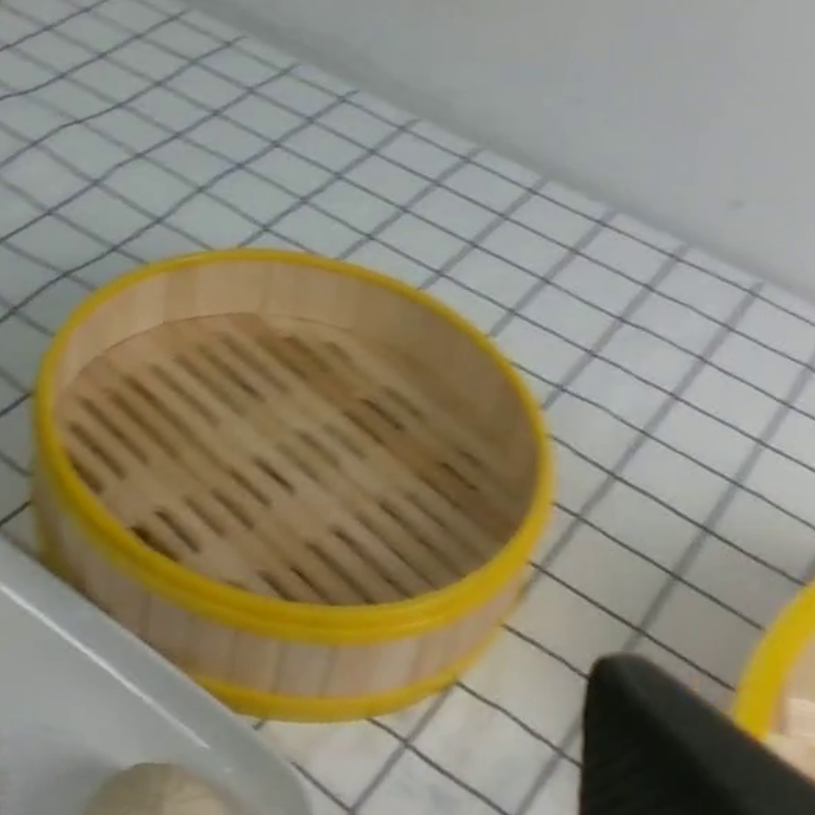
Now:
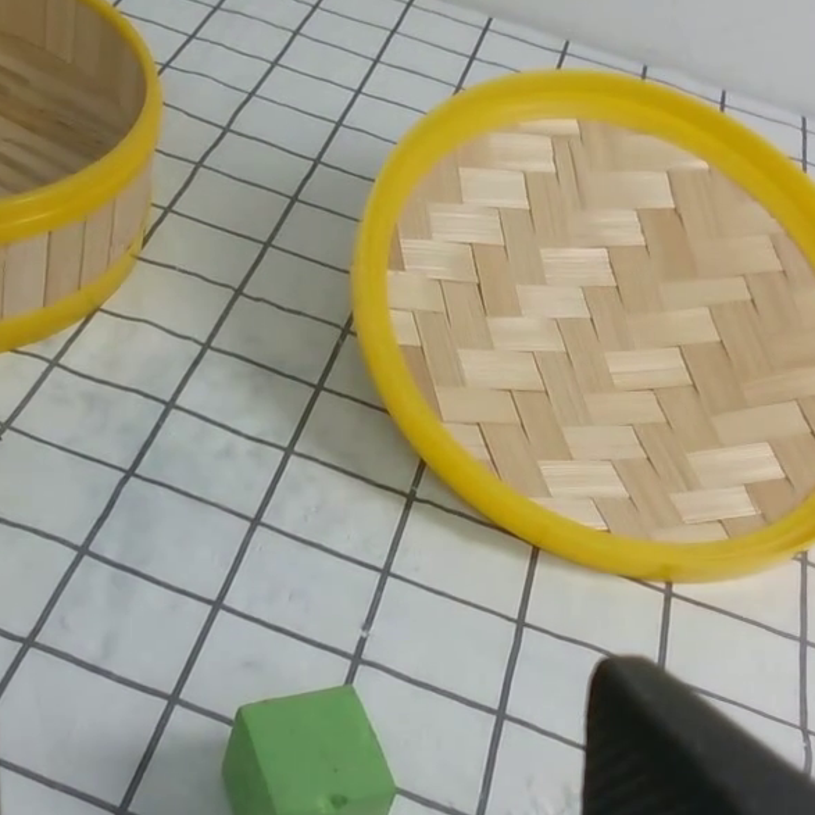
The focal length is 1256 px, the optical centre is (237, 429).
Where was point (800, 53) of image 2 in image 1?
out of view
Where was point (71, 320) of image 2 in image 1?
[429, 692]
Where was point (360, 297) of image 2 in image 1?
hidden
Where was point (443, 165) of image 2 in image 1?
out of view
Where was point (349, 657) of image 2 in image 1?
out of view
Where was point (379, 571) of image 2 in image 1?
out of view
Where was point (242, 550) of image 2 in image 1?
out of view
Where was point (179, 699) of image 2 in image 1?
out of view
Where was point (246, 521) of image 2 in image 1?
out of view
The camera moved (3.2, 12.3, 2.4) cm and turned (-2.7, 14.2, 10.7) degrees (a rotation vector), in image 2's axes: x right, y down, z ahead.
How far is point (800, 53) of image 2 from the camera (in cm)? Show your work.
Same point in image 1: out of view, so can't triangulate
Depth ≈ 73.5 cm
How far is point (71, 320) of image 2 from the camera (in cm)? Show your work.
Same point in image 1: (429, 692)
Lens distortion: small
Without the rotation = (429, 692) rotated by (2.7, -14.2, -10.7) degrees = (157, 618)
Disparity in y = 618 - 320 = 298 px
Pixels from centre = 618 - 429 = 189 px
Depth = (focal length * move down - pixels from centre * move ahead) / disparity = (1256 * 12.3 - 189 * 2.4) / 298 = (15448.8 - 453.6) / 298 = 14995.2 / 298 = 50.3 cm
